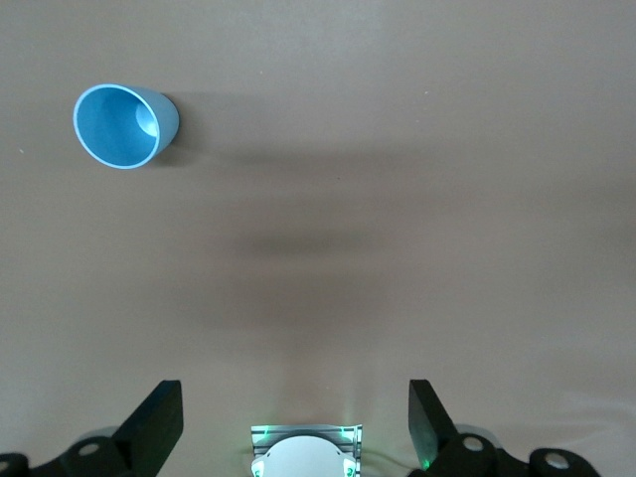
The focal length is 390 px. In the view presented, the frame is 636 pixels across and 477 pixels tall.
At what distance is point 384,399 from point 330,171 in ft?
1.344

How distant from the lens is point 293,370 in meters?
0.626

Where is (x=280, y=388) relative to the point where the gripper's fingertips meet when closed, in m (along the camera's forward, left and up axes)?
(0.477, 0.057, -0.180)

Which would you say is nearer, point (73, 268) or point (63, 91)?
point (63, 91)

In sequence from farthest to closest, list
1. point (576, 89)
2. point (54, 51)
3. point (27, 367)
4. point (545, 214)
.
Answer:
point (27, 367), point (545, 214), point (576, 89), point (54, 51)

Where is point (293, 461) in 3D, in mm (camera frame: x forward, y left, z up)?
(637, 46, -364)

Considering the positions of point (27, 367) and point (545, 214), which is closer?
point (545, 214)

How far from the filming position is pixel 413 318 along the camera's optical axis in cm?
59.1

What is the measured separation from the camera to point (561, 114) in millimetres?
472

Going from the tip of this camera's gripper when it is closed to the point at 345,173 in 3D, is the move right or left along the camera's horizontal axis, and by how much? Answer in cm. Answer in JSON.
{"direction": "right", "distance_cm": 4.1}

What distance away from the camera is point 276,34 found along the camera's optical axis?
42.7 cm

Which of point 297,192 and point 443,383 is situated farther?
point 443,383

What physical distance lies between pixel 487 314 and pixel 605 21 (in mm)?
399

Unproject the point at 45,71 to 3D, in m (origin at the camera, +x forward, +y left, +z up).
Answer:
(0.435, 0.314, 0.196)

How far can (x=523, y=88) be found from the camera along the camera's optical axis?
0.458 meters

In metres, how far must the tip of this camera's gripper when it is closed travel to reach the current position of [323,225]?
0.369

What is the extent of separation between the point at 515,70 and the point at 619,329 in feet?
1.490

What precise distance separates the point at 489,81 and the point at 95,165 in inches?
19.40

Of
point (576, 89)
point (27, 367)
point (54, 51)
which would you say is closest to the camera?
point (54, 51)

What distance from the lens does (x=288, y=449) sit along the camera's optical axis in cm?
65.5

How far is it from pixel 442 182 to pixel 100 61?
434 millimetres

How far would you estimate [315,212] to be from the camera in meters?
0.515

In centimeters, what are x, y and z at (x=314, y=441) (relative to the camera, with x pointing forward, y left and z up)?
(66.1, 1.1, -34.3)

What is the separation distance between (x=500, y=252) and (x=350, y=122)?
11.19 inches

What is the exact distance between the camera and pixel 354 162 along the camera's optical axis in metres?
0.489

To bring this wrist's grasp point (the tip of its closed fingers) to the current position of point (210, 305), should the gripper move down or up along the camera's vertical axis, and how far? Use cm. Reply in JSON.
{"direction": "down", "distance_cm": 3.1}

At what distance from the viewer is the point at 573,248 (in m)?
0.550
